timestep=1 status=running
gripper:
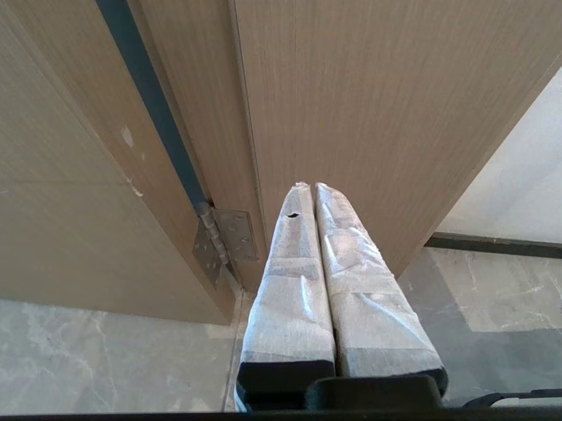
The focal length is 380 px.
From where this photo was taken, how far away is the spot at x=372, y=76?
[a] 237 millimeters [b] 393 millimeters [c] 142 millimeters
[a]
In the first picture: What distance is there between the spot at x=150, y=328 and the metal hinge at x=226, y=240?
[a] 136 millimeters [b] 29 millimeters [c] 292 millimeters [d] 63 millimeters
[c]
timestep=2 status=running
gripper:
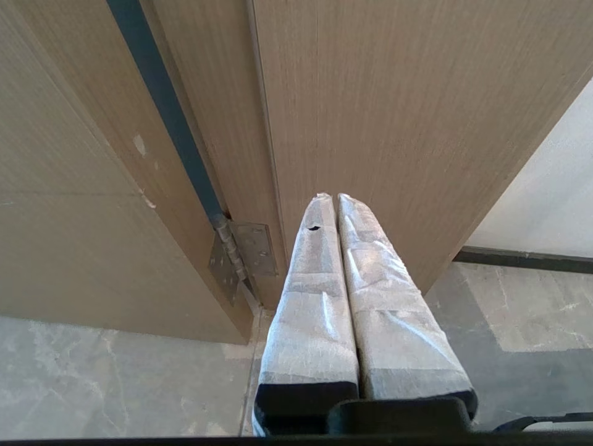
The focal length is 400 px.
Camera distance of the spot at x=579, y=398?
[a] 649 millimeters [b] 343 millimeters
[a]
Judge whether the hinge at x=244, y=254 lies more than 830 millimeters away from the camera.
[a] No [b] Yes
[a]
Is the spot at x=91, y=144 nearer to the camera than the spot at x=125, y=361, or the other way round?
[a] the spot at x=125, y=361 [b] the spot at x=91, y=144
[b]
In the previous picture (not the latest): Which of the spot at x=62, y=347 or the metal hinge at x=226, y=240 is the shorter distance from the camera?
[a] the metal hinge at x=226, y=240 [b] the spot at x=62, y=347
[a]
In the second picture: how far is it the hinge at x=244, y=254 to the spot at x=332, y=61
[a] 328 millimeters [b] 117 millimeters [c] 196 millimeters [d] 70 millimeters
[a]
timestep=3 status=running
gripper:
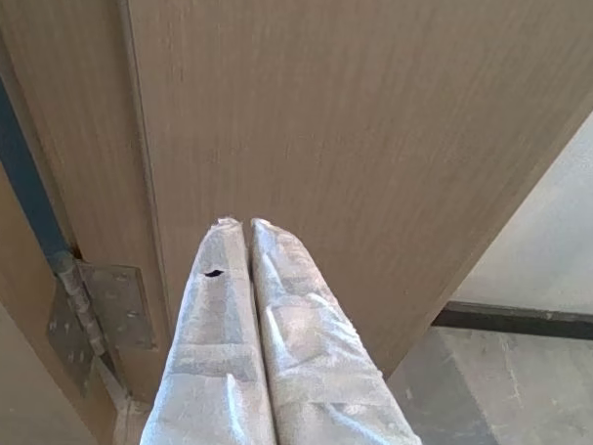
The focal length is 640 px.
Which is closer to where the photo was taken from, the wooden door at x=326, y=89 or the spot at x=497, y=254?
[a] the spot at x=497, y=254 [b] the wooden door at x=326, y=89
[b]
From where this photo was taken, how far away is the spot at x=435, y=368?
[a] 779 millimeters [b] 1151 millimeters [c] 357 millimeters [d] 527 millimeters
[a]
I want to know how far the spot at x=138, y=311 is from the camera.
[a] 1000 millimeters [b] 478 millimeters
[b]
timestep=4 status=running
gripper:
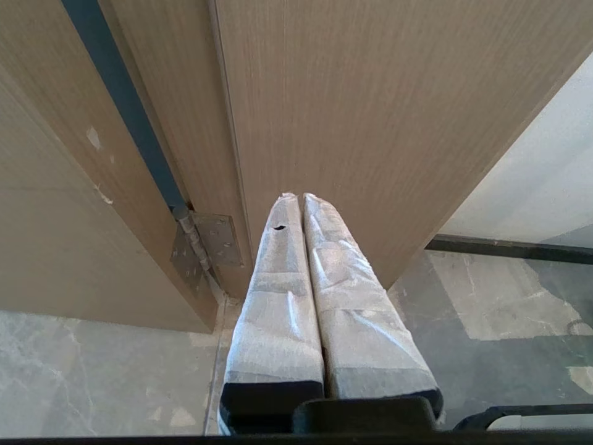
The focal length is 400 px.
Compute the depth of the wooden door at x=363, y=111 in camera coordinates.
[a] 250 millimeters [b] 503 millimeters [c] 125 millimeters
[a]
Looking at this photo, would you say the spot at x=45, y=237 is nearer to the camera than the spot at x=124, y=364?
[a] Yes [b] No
[a]
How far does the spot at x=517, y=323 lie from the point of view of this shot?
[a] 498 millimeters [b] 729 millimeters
[b]
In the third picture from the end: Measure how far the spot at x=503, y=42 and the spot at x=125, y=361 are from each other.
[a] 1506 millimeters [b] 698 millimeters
[b]
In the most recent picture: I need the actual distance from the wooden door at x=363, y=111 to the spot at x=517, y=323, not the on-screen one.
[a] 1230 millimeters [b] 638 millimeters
[b]
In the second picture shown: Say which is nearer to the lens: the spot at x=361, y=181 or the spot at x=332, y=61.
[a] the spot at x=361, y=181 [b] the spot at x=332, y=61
[b]
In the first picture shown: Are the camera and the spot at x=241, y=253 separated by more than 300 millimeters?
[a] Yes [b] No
[a]
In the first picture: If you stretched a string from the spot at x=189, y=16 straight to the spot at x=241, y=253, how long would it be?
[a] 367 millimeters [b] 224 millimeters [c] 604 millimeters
[a]
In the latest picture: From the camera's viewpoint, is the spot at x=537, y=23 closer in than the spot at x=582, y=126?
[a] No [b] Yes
[b]
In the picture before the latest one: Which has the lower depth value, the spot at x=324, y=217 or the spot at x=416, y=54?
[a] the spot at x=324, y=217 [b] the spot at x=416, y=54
[b]
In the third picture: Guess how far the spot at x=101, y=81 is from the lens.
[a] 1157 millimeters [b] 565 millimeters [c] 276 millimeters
[c]
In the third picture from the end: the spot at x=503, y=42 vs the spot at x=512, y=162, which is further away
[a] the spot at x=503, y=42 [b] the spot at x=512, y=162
[b]
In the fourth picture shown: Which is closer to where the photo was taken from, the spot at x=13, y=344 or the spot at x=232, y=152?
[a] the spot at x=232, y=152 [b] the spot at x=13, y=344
[a]
